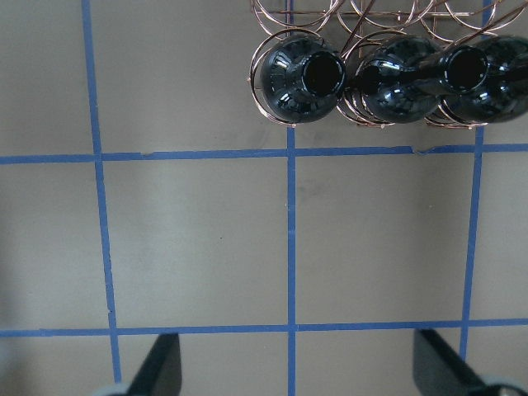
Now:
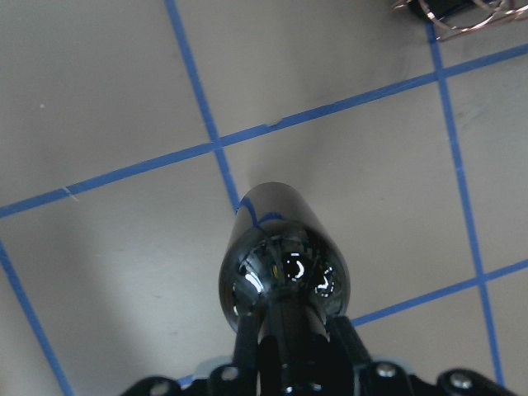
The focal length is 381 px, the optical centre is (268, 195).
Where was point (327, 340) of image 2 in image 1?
on the gripper
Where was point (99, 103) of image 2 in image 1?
[16, 102]
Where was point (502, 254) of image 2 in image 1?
[315, 312]
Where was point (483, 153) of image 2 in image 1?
[315, 225]
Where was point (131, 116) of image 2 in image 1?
[38, 118]
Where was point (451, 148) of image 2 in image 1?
[288, 213]
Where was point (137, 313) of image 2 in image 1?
[7, 269]
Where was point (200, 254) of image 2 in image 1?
[66, 238]
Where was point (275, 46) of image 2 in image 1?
[160, 95]
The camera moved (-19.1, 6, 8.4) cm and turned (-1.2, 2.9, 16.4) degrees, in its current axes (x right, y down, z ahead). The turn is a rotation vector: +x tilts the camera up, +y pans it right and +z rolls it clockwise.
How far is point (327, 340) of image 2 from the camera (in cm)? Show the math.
Same point in image 1: it moves with the camera, so can't triangulate
Depth by eye ~ 13.8 cm
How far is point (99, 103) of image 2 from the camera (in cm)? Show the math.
Same point in image 1: (16, 102)
Lens distortion: small
Corrected for the turn = (16, 102) rotated by (1.2, -2.9, -16.4) degrees = (-32, 171)
Disparity in x = -32 - 99 = -131 px
Pixels from centre = -32 - 268 = -300 px
Depth = (focal length * move right - pixels from centre * move ahead) / disparity = (381 * (-19.1) - (-300) * 8.4) / (-131) = (-7277.1 - (-2520)) / (-131) = -4757.1 / (-131) = 36.3 cm
